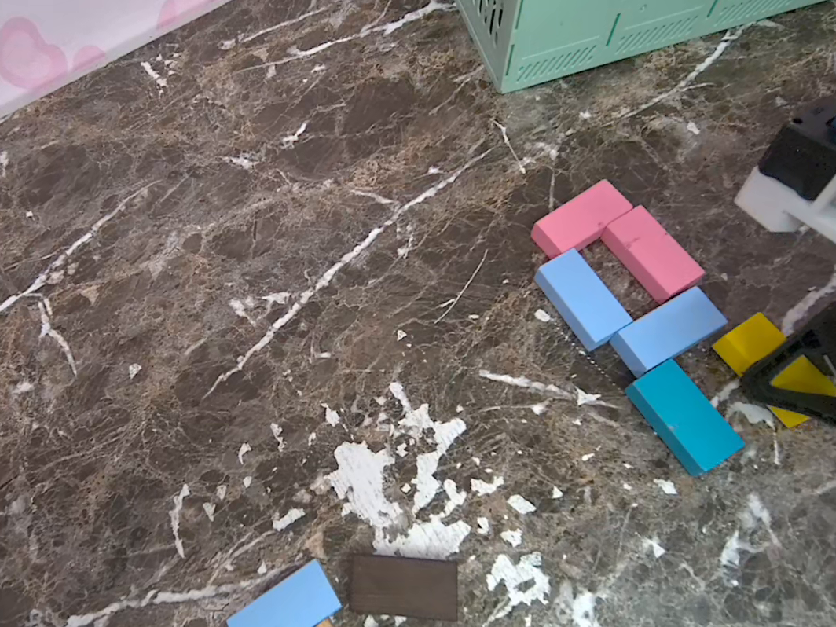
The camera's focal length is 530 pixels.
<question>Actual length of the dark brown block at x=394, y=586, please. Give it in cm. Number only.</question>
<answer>5.9</answer>
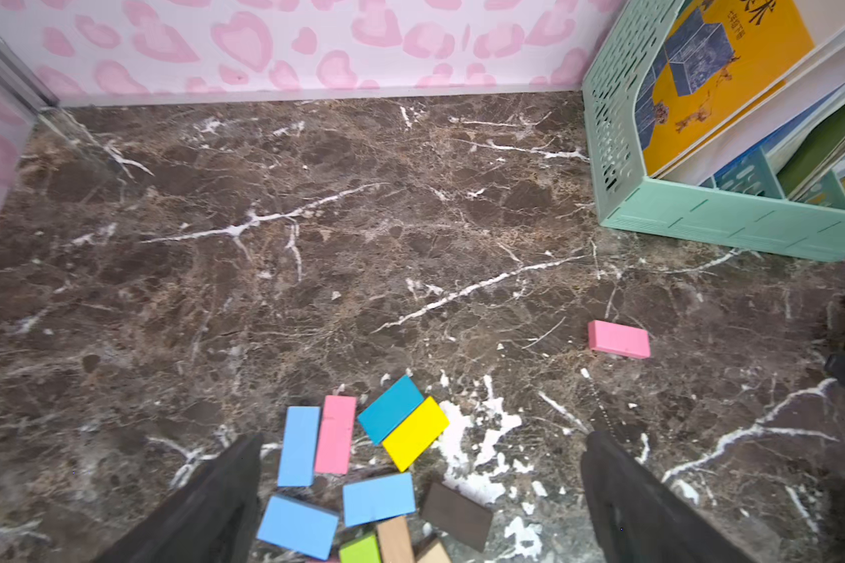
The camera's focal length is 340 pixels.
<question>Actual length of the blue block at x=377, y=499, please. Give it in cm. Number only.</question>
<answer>6.1</answer>
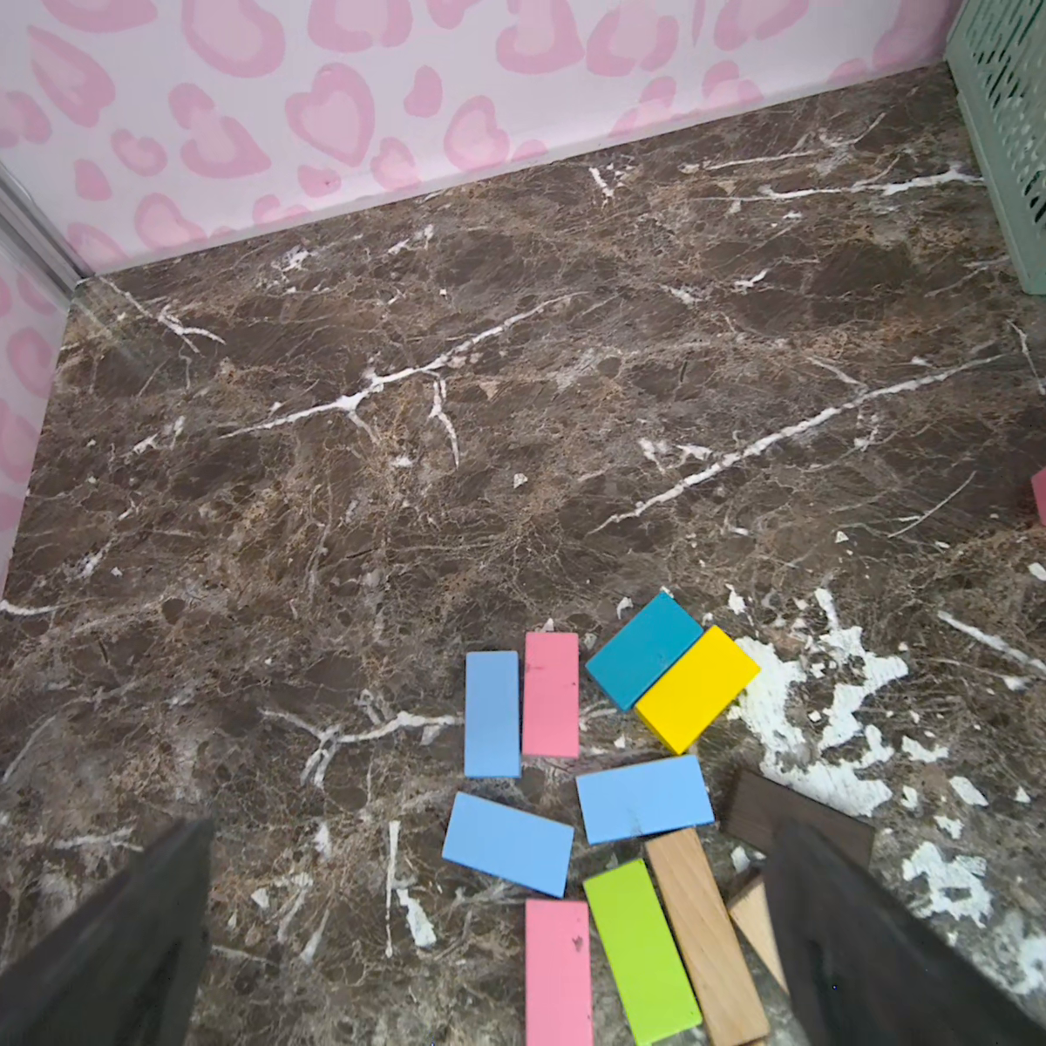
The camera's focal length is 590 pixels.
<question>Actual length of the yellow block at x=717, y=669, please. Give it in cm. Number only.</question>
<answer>6.0</answer>
